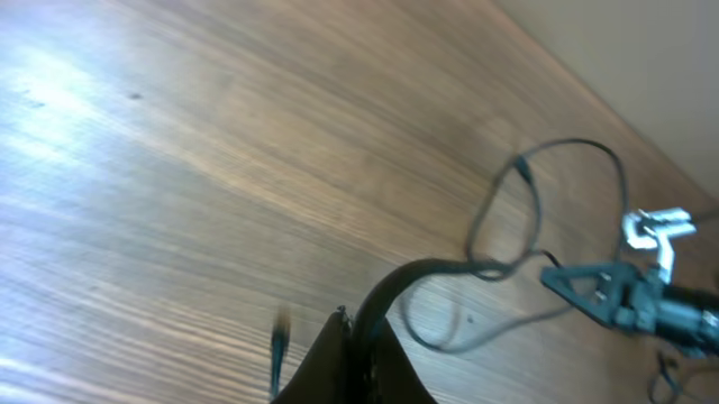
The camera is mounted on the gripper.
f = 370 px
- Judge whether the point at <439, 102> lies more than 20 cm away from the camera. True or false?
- True
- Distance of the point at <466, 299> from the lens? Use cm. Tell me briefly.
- The distance from the camera to the point at <466, 299> is 47.9 cm.
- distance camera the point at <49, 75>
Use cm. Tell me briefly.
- From the lens, the point at <49, 75> is about 30.0 cm away.
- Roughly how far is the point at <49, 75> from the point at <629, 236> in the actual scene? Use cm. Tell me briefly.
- The point at <49, 75> and the point at <629, 236> sit about 57.5 cm from each other.
